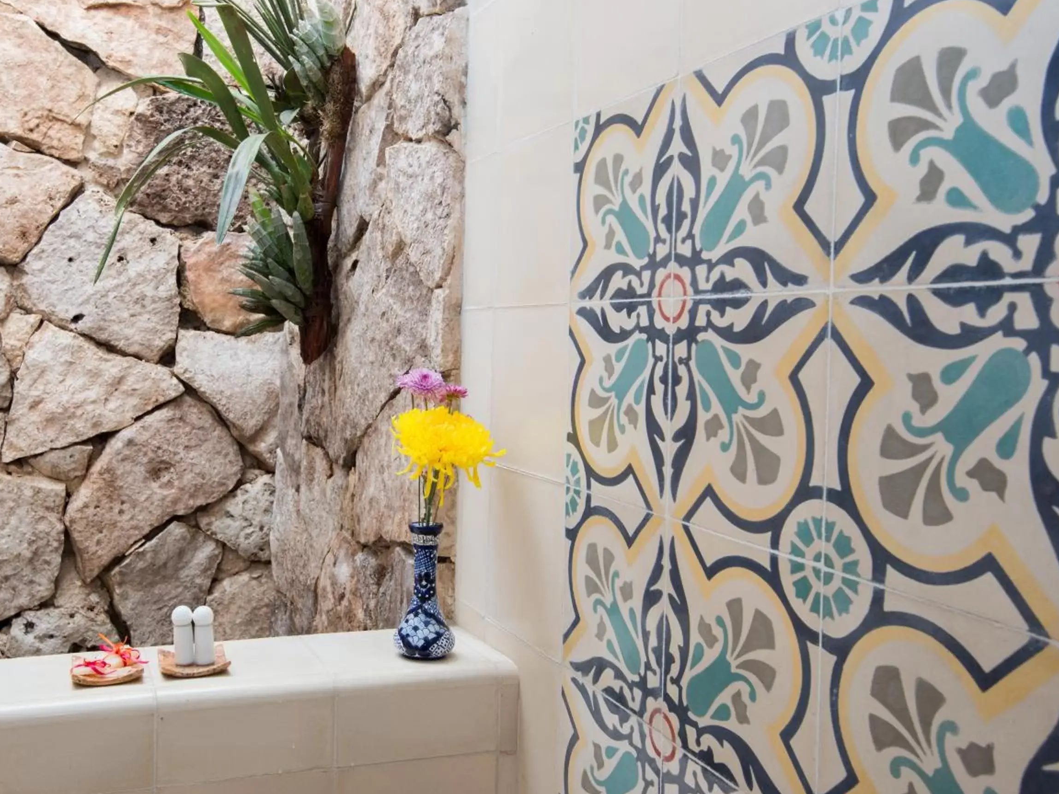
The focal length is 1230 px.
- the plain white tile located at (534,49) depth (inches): 51
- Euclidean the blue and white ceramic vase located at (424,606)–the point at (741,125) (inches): 25
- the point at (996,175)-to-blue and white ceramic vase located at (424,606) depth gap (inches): 21
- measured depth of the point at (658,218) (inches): 43
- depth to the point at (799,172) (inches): 37
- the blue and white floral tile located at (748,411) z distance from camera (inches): 39
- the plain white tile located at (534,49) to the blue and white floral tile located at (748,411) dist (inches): 20
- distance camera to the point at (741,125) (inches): 39
